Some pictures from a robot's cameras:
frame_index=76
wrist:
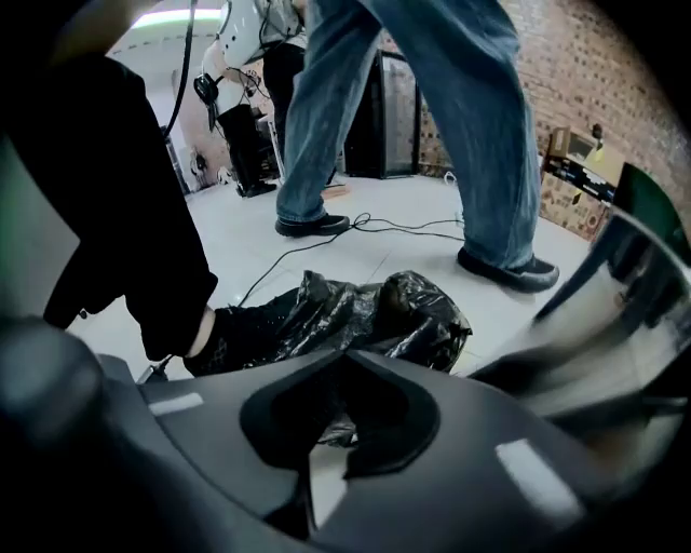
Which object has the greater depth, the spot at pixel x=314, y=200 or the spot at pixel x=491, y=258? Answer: spot at pixel x=314, y=200
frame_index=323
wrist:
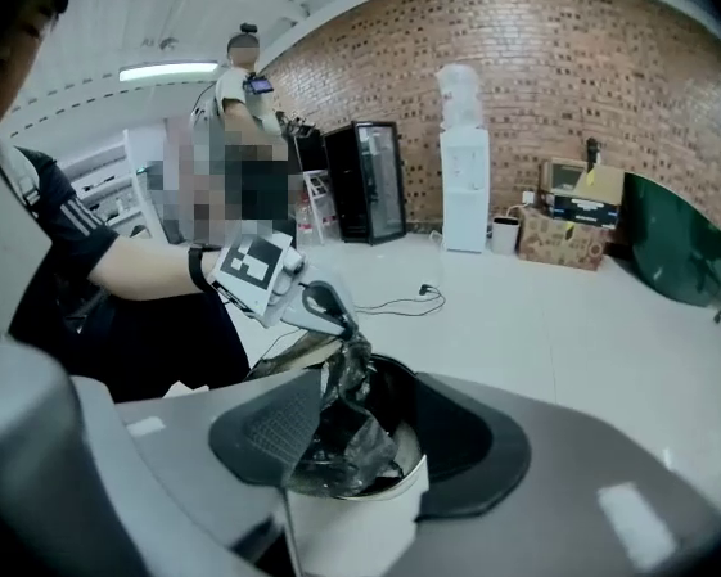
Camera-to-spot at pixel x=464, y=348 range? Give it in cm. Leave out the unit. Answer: 66
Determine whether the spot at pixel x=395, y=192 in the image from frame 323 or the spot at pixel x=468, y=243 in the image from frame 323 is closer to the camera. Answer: spot at pixel x=468, y=243 in the image from frame 323
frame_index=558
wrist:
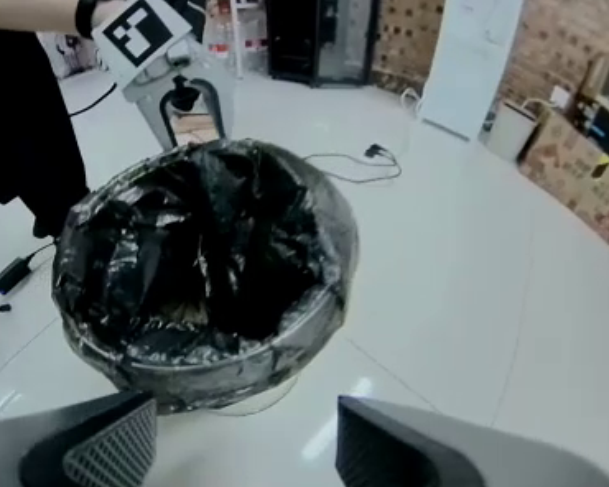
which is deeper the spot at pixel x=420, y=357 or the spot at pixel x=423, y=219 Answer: spot at pixel x=423, y=219
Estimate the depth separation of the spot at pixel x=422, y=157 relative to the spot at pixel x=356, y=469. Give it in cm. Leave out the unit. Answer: 87
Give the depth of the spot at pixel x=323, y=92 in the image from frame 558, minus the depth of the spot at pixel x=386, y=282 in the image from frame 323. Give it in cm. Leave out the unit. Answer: 22
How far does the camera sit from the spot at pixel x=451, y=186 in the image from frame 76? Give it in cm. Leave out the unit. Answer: 107
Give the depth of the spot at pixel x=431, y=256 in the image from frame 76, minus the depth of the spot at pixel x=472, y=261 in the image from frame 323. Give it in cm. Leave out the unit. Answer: -72
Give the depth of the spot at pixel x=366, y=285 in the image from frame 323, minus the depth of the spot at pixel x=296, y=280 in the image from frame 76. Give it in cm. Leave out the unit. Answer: 71
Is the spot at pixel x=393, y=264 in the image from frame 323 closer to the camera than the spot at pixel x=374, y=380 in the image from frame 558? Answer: No
